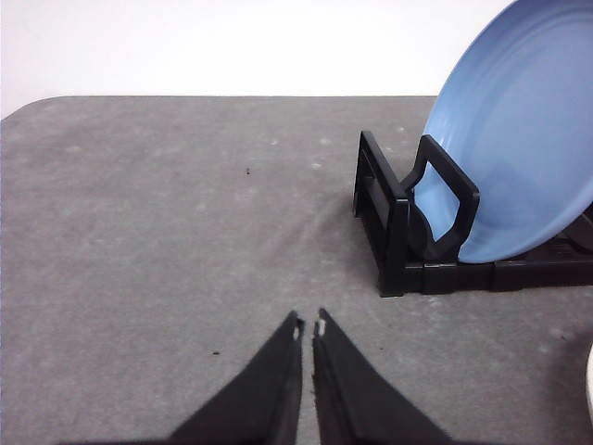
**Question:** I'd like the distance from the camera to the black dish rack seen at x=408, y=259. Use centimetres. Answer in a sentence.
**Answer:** It's 30.7 centimeters away.

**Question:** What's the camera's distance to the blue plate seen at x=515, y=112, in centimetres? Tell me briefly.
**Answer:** Close to 32.2 centimeters.

